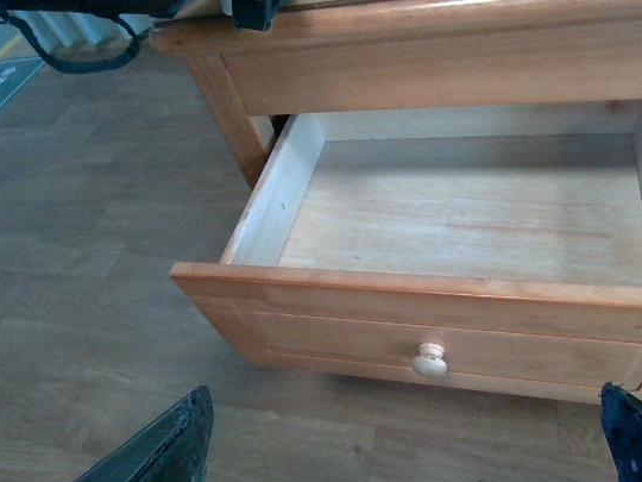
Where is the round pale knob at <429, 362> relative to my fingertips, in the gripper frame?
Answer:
4.0 cm to the right, 13.6 cm down, 18.3 cm forward.
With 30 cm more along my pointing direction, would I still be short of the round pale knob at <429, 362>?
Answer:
No.
